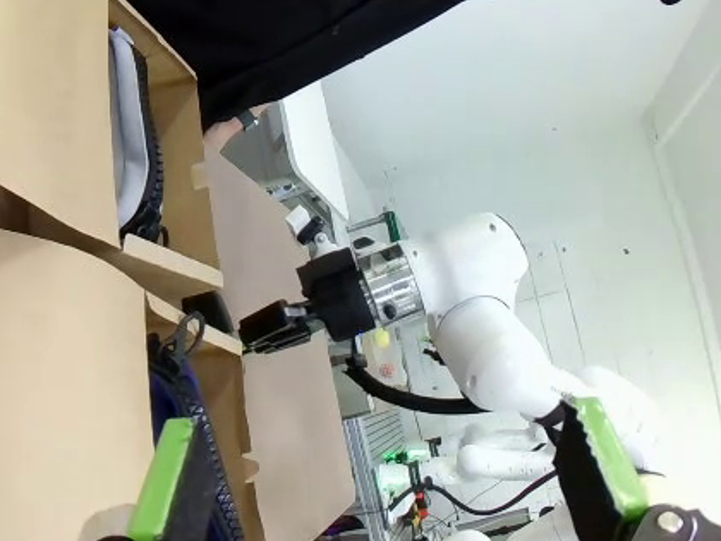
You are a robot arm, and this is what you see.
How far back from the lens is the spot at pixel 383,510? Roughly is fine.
6 ft
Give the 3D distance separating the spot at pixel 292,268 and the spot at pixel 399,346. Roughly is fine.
4 ft
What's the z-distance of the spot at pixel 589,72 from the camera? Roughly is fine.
9 ft
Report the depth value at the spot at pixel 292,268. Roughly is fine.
4 ft
